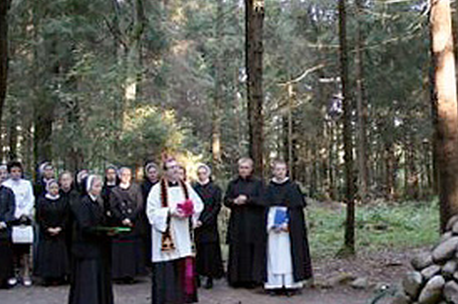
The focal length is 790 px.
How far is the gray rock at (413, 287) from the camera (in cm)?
549.6
